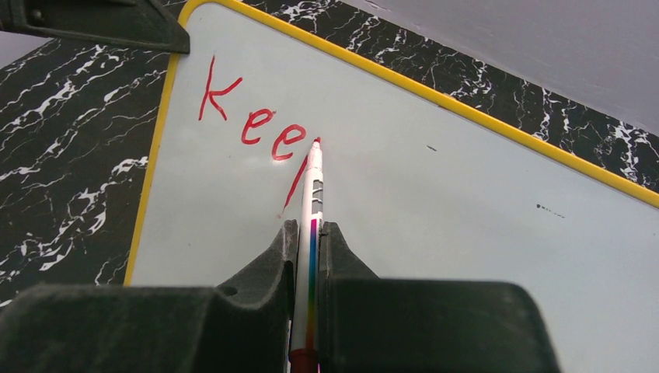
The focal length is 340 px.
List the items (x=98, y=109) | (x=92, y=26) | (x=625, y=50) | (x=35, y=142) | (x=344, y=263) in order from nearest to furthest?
1. (x=344, y=263)
2. (x=92, y=26)
3. (x=35, y=142)
4. (x=98, y=109)
5. (x=625, y=50)

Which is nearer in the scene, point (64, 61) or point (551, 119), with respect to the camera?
point (64, 61)

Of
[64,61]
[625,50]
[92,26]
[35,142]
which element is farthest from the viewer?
[625,50]

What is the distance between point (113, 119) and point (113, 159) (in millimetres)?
66

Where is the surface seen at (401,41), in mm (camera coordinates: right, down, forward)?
(129, -269, 607)

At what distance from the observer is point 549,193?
0.172 m

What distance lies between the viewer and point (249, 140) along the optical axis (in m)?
0.217

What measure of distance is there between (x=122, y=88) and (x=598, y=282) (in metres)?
0.553

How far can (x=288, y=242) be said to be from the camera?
11.3 centimetres

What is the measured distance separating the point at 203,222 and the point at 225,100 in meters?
0.091

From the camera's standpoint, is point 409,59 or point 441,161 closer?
point 441,161

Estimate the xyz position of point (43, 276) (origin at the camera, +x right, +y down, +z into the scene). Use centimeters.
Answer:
(-28.4, 8.6, 33.0)

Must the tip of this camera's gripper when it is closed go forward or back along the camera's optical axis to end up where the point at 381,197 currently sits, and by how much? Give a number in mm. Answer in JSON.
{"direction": "forward", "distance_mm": 49}

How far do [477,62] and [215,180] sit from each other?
1.814 feet

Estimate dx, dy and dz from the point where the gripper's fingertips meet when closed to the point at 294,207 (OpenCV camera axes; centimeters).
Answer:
(-1.6, -0.6, 7.0)

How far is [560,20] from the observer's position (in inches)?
20.63

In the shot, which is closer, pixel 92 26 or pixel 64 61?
pixel 92 26

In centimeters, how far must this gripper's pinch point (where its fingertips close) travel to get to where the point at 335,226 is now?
1.7

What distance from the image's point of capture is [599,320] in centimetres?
18.2

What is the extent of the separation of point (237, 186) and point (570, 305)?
211mm

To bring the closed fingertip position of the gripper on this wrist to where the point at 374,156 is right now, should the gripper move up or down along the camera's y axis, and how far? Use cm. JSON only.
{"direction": "up", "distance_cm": 3.7}

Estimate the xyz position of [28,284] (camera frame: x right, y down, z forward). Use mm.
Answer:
(-295, 92, 325)

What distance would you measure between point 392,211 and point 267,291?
0.136 m

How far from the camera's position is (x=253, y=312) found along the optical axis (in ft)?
0.148

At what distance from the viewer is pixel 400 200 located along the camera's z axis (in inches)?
7.70

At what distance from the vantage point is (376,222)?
0.669ft

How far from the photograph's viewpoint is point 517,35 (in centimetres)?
56.5
